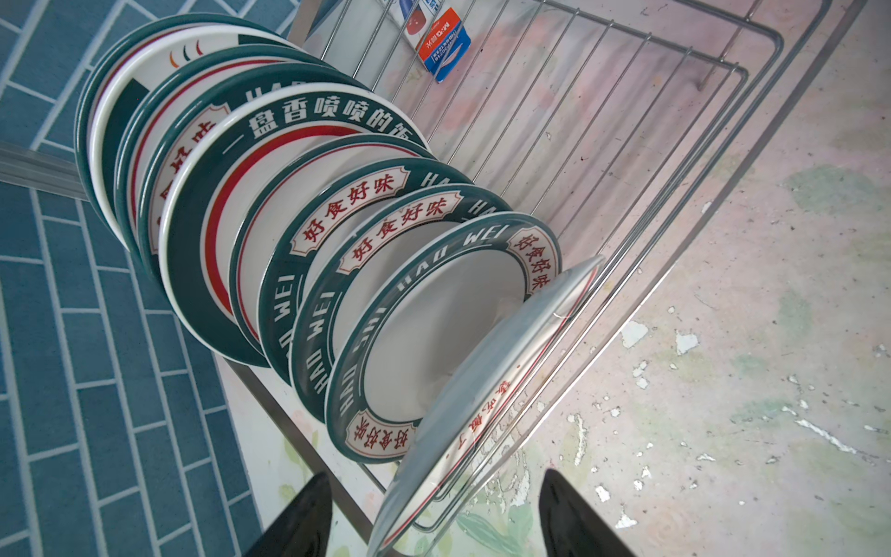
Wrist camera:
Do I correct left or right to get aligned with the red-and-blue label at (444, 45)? Right
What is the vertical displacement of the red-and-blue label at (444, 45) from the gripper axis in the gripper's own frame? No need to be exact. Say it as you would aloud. Up by six inches
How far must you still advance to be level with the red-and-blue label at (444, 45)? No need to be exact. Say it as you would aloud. Twelve inches
